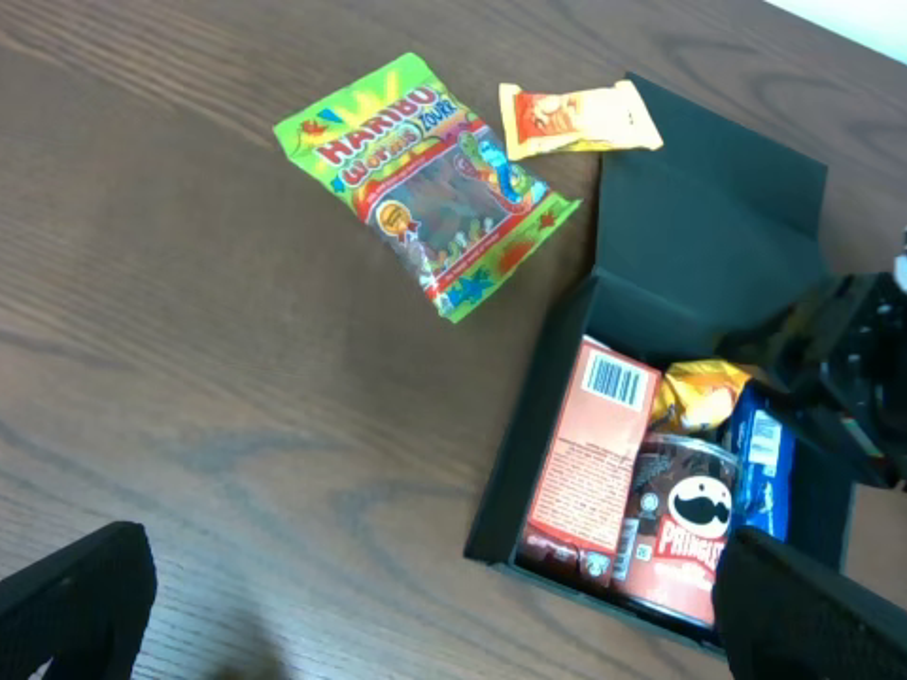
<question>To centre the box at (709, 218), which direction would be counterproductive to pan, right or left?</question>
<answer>Left.</answer>
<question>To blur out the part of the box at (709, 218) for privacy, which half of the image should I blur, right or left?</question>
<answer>Right.</answer>
